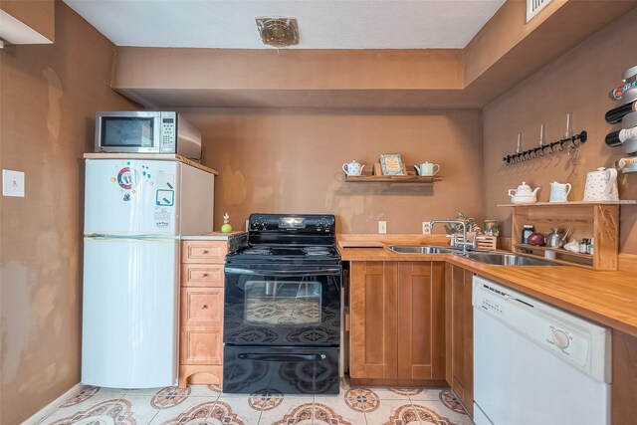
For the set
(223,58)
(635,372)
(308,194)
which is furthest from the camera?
(308,194)

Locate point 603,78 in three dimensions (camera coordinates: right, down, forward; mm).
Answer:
(1479, -697, 1375)

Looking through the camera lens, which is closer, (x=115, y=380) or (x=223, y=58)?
(x=115, y=380)

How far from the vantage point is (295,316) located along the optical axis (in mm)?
1718

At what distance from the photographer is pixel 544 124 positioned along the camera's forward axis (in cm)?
175

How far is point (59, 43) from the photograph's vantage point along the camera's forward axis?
1612 millimetres

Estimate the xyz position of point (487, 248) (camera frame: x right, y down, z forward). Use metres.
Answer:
(1.31, 0.28, 2.06)

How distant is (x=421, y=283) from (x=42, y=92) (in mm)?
2546

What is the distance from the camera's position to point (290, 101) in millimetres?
2264

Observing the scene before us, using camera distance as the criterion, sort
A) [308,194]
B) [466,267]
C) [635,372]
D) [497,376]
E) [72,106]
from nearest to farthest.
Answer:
[635,372]
[497,376]
[466,267]
[72,106]
[308,194]

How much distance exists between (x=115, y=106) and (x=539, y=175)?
3156 millimetres

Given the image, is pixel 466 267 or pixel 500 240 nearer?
pixel 466 267

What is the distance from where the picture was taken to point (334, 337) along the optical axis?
1.71 metres

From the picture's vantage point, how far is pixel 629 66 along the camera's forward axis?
1271 mm

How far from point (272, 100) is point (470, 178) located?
1910 mm

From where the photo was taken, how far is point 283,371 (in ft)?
5.56

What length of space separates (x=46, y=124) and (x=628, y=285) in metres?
2.96

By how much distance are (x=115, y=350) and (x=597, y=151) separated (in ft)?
9.95

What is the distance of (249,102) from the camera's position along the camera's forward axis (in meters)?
2.29

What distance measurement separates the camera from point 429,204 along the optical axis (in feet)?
8.01

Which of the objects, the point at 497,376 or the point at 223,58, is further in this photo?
the point at 223,58

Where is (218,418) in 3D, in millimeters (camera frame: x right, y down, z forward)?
(-578, 1191, 1532)

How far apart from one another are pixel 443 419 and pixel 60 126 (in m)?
2.87
